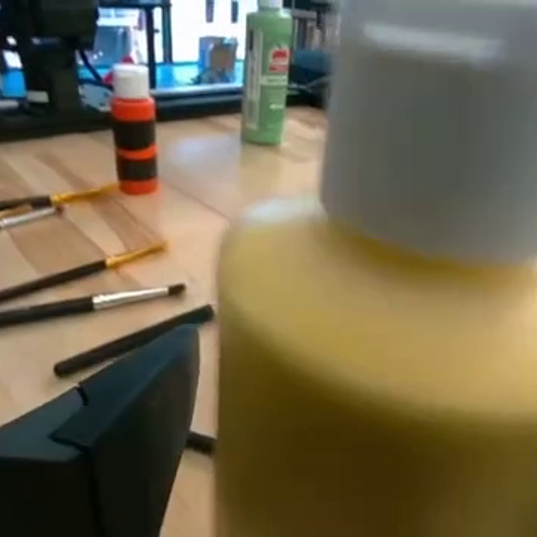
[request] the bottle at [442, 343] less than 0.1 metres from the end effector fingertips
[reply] yep
